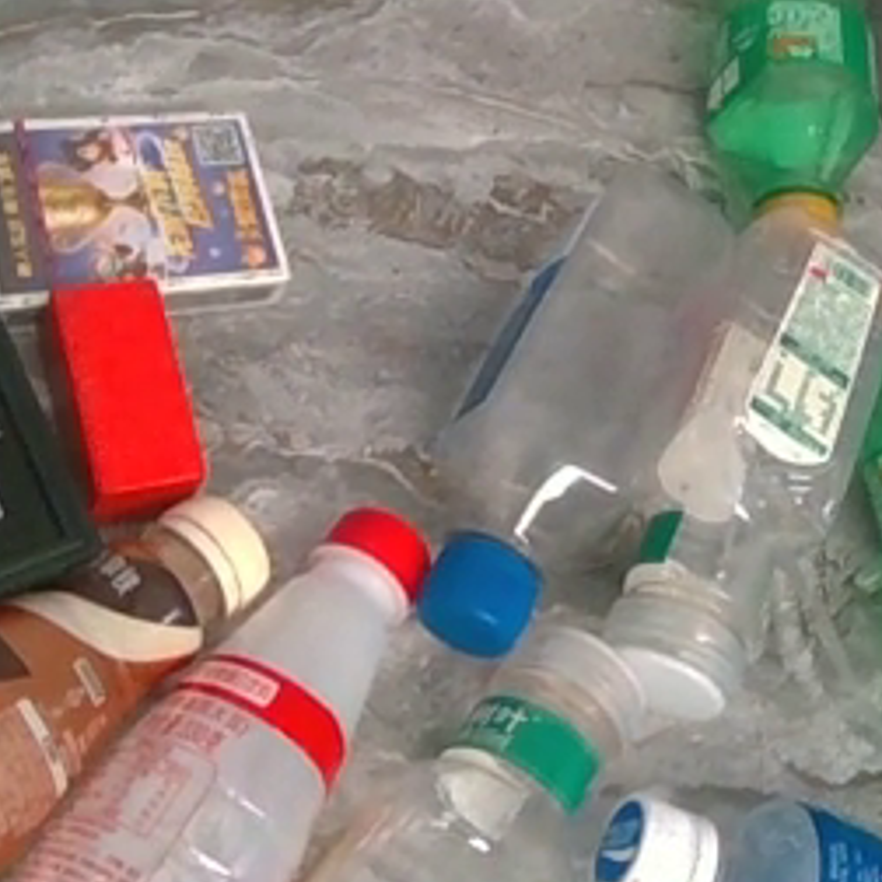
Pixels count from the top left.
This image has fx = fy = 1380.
the red block overall length (inches) = 2.5
the red block breadth (inches) = 1.2
the red block depth (inches) = 14.4
